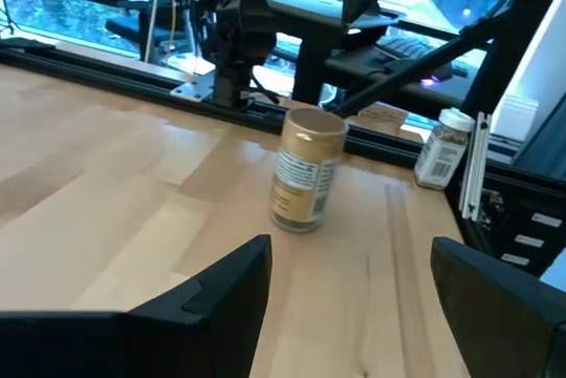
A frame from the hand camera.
Input: Which way should the camera pan to bring the lid seen at (457, 120) to the middle of the frame: right or left?
Output: right
Input: Which sits closer to the frame's right border: the lid seen at (457, 120) or the tan-lidded jar seen at (314, 129)?
Output: the lid
Input: If a depth cutoff kept only the closer of the lid seen at (457, 120) and the tan-lidded jar seen at (314, 129), would the lid seen at (457, 120) be cut out?
Output: yes
